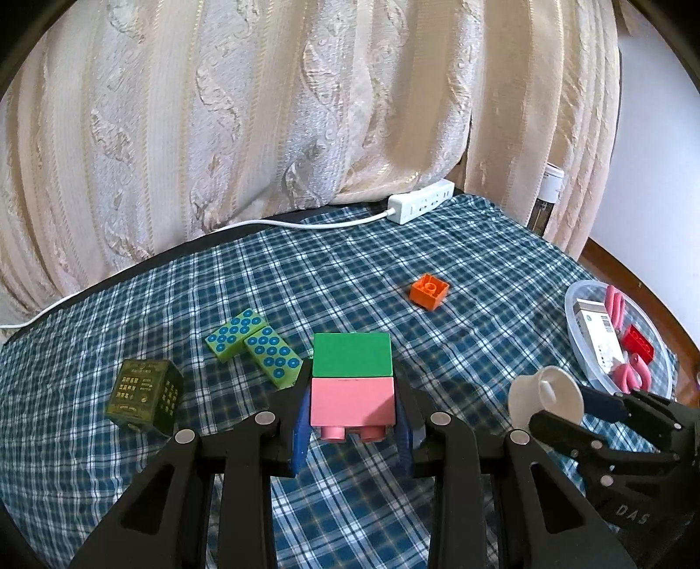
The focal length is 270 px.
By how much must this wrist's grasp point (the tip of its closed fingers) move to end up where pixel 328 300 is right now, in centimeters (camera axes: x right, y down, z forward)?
(-2.4, -3.0, 16.8)

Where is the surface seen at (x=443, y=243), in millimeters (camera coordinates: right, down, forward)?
(142, -80, 390)

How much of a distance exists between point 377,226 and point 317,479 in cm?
36.3

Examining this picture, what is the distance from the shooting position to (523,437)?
62 millimetres

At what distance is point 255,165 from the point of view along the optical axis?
342mm

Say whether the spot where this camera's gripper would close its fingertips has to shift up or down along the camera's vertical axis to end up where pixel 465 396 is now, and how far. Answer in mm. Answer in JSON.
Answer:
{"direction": "down", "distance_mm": 53}

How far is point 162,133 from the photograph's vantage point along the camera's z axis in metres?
0.26

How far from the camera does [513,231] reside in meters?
0.43

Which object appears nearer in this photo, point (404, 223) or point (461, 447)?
point (461, 447)

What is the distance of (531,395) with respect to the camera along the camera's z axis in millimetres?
132

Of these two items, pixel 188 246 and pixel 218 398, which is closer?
pixel 218 398

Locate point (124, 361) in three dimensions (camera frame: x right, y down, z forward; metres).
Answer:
(-0.221, 0.064, 0.190)

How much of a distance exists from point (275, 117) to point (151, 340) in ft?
1.05

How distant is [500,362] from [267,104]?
1.387 feet

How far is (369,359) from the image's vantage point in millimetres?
105

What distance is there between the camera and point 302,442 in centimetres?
7.9

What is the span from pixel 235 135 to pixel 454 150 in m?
0.34

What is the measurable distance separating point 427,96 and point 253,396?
19.22 inches

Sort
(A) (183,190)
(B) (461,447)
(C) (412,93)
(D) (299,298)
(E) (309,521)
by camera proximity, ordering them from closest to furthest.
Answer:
(B) (461,447)
(E) (309,521)
(D) (299,298)
(A) (183,190)
(C) (412,93)

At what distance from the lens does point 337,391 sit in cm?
9.7

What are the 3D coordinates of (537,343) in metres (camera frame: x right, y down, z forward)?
(0.208, 0.053, 0.246)

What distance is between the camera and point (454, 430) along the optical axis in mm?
71

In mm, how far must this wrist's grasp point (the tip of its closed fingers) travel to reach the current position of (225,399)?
142

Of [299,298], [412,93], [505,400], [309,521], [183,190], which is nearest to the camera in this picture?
[309,521]

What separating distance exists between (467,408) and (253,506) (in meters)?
0.20

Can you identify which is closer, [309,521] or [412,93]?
[309,521]

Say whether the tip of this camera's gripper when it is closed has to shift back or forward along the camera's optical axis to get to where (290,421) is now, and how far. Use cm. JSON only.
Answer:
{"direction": "back", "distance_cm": 5.2}
